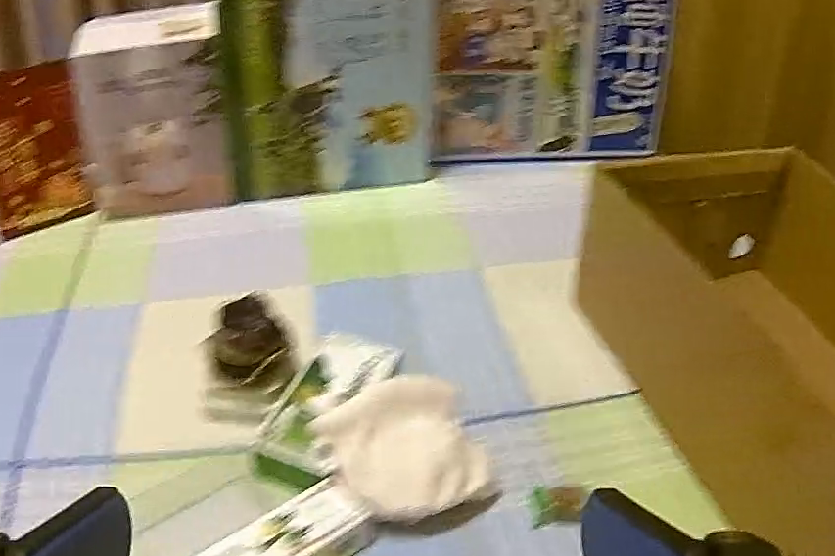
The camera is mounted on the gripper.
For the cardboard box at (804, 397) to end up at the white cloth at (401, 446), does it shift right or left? Left
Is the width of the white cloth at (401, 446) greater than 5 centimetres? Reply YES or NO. YES
